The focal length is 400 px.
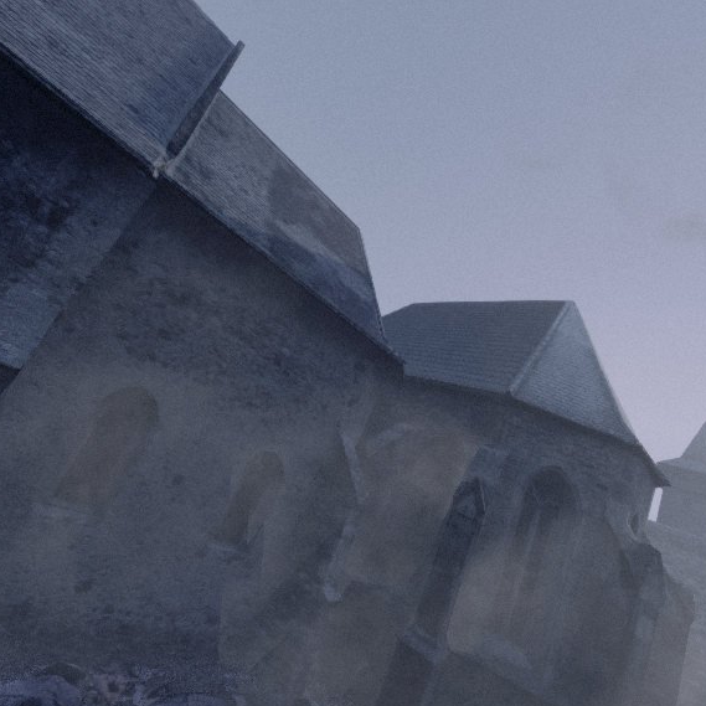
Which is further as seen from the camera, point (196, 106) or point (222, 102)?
point (222, 102)

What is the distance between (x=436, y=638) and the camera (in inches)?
282

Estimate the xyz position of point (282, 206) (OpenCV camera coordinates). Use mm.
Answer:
(-1718, -3566, 9424)

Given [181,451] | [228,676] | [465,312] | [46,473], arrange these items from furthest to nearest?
1. [465,312]
2. [228,676]
3. [181,451]
4. [46,473]

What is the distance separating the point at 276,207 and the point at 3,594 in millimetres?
8241

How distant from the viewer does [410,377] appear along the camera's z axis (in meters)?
11.6

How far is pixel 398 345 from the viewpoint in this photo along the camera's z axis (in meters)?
14.2

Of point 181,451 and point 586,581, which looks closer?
point 181,451

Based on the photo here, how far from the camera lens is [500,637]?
8.48 meters

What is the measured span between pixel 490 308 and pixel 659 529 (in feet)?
60.1

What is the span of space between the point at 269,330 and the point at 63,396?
353cm

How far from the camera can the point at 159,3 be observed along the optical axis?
8449 mm

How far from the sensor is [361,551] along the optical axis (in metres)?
10.1

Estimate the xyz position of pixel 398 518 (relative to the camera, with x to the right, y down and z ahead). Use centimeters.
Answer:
(114, 411, 1019)

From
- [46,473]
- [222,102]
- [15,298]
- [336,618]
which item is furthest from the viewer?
[222,102]

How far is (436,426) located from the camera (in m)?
10.7

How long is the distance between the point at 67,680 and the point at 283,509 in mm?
3998

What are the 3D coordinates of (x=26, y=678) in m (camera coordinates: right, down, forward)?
(-4.44, 4.40, 5.50)

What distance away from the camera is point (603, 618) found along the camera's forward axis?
7.68 m

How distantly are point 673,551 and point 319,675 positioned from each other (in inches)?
845

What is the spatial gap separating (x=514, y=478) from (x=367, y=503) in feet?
10.7

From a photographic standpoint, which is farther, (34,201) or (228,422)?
(228,422)

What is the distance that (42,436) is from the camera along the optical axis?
18.9 feet
